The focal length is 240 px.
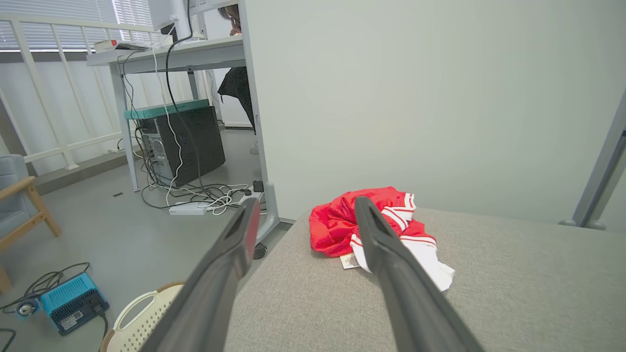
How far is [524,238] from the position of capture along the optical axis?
0.380 meters

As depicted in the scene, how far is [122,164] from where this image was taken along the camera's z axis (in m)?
2.157

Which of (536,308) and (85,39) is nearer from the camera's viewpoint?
(536,308)

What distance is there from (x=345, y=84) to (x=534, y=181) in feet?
1.923

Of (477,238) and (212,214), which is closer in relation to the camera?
(477,238)

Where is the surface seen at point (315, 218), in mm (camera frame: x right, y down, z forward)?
(6, 57, 431)

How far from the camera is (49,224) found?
1.095 m

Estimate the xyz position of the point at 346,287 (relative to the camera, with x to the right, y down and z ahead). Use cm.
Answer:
(4.5, 13.3, 31.6)

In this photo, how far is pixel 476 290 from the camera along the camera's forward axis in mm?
289

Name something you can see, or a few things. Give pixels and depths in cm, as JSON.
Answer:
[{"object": "garment", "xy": [337, 224], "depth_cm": 38.8}]

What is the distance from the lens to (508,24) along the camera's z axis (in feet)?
1.731

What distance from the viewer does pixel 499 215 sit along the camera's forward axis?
2.280 feet

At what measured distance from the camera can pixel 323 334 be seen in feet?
0.862

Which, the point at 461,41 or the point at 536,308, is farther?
the point at 461,41

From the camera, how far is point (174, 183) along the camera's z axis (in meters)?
1.575

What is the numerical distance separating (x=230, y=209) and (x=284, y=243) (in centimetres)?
102.5

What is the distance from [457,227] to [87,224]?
170.3cm

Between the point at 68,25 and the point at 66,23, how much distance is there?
0.022 metres
